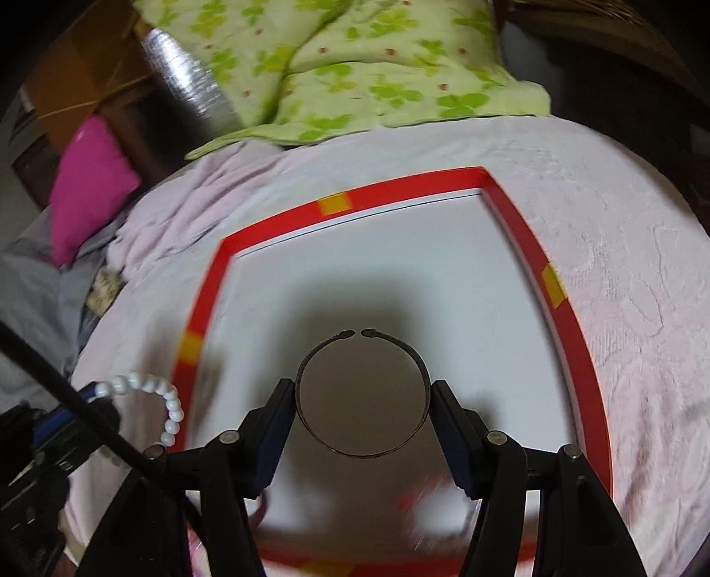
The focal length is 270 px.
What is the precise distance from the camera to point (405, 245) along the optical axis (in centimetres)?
20.4

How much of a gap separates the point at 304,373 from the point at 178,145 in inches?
38.92

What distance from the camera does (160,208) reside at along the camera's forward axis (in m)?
0.397

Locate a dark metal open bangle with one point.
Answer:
(364, 453)

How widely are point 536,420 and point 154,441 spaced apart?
308mm

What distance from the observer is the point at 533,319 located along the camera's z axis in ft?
0.476

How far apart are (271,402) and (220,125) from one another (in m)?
0.960

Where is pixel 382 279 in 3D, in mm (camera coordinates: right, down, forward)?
(16, -24, 193)

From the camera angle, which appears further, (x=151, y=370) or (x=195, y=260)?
(x=195, y=260)

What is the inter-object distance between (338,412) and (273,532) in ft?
0.326

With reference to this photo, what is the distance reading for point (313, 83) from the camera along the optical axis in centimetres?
46.8

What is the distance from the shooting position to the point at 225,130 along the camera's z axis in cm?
67.1

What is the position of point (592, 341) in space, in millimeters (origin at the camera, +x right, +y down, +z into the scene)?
(152, 19, 129)

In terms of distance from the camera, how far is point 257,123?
1.872ft

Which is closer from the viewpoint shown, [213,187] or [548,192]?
[548,192]

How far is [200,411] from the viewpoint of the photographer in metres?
0.179

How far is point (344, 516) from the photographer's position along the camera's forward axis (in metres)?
0.117

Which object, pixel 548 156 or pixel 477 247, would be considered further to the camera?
pixel 548 156
